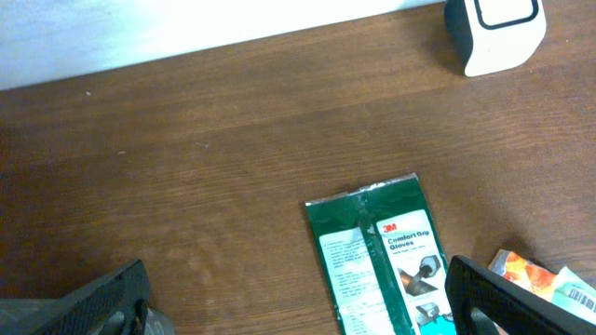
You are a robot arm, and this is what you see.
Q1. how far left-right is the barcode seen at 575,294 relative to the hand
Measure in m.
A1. The lateral move that lines the hand up with the barcode seen at 575,294 is 0.281 metres right.

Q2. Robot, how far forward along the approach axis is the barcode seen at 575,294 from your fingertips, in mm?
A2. Along the tool axis, the barcode seen at 575,294 sits beyond the tool tip by 146 millimetres.

